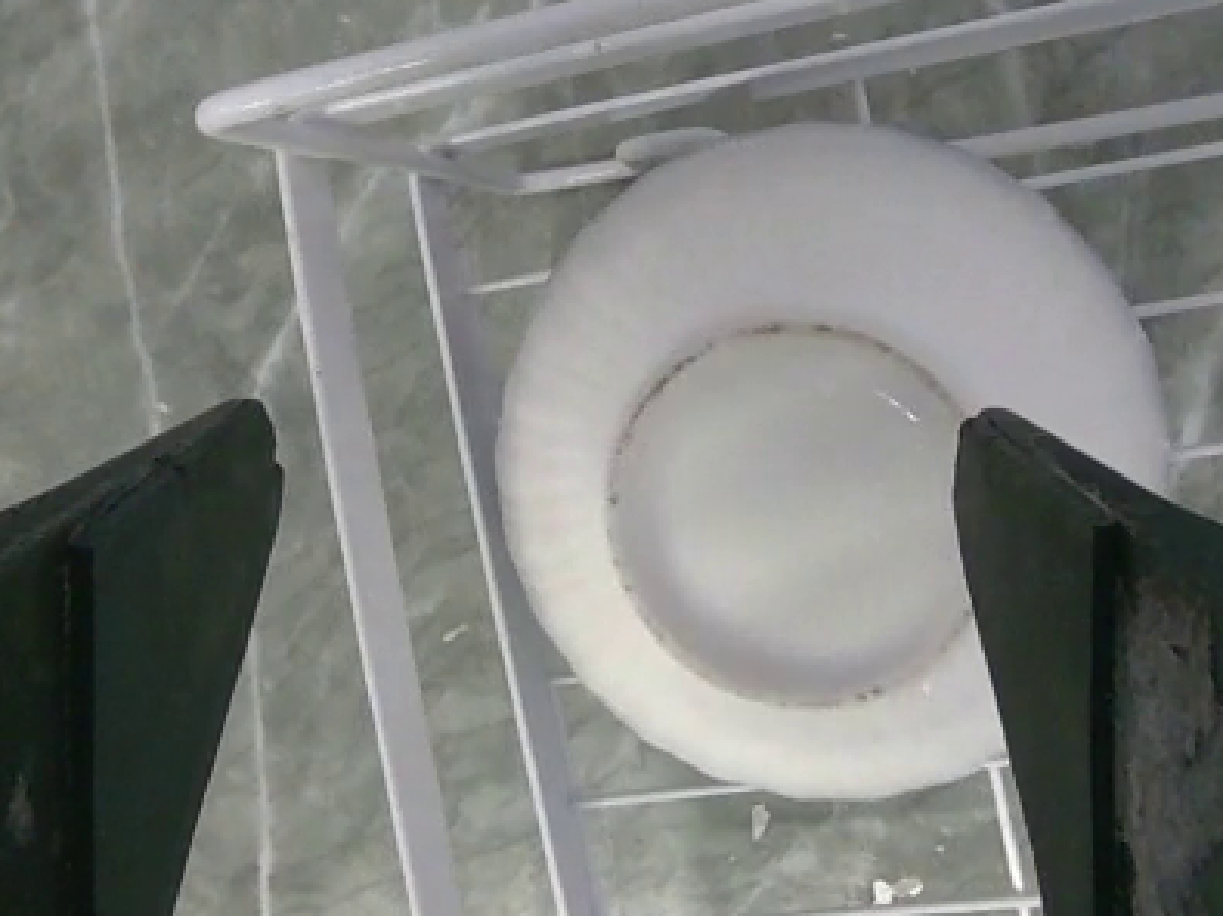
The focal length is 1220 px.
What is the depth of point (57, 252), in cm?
31.5
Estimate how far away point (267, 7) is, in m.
0.301
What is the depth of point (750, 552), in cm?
16.8
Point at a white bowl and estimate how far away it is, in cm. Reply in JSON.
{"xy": [825, 450], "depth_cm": 16.6}
